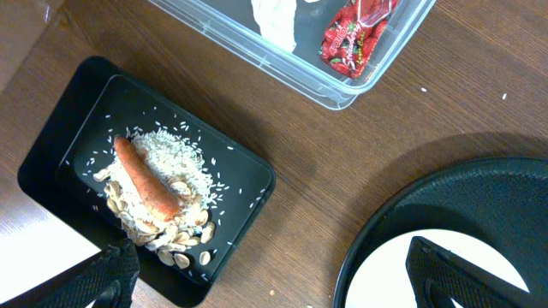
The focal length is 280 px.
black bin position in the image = x=74, y=120
